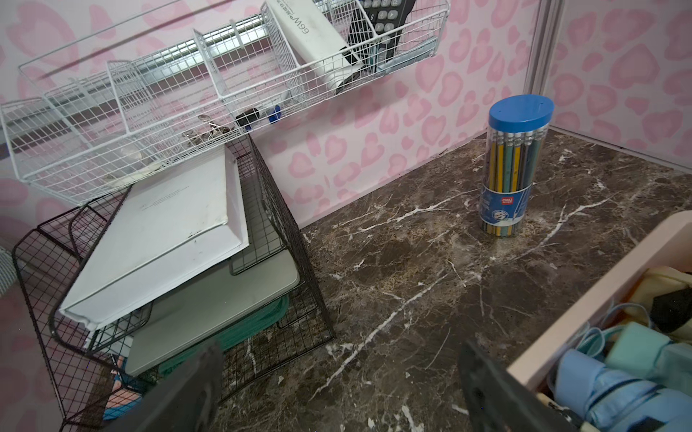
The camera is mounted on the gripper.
- end effector lateral offset to the storage box at x=178, y=227 (cm; positive means left): 17.1
- the storage box at x=178, y=227 distance along gripper axis (cm): 16.5
